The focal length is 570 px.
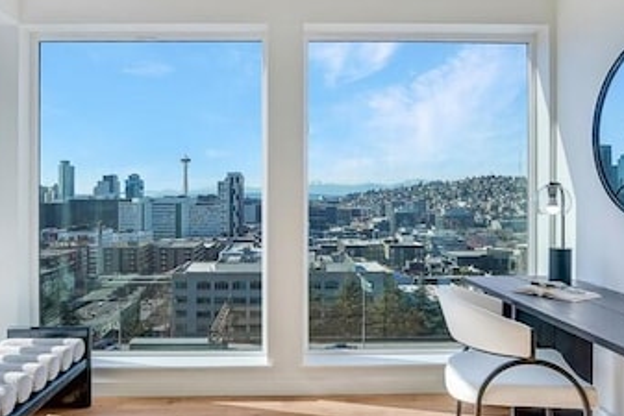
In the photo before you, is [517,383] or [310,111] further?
[310,111]

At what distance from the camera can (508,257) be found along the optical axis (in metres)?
3.64

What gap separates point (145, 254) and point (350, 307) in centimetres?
133

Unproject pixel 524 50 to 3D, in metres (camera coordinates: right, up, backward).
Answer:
(1.33, 0.98, -3.58)

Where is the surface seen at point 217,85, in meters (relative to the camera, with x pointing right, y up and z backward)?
(-0.59, 0.76, -3.51)

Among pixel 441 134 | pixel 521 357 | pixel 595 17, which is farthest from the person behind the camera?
pixel 441 134

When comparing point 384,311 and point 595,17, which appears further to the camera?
point 384,311

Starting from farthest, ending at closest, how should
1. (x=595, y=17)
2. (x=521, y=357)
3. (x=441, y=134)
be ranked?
(x=441, y=134) > (x=595, y=17) > (x=521, y=357)

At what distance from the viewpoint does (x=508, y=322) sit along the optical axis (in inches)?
85.3

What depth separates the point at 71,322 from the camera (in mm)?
3497

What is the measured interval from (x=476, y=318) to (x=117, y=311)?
2.26m

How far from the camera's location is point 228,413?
10.1 ft

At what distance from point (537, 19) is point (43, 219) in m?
3.24

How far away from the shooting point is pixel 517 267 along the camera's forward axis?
11.9 feet

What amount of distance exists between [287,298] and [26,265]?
1.61m

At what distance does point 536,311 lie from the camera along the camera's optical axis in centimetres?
236

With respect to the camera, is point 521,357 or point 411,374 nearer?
point 521,357

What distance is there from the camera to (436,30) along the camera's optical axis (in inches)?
137

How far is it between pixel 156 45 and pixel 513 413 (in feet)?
9.49

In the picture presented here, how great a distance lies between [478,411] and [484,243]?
1.58 m

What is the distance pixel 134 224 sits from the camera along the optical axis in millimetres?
3528

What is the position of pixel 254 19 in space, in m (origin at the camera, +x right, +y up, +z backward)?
(-0.34, 1.11, -3.33)

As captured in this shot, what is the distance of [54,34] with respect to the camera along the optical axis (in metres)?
3.42
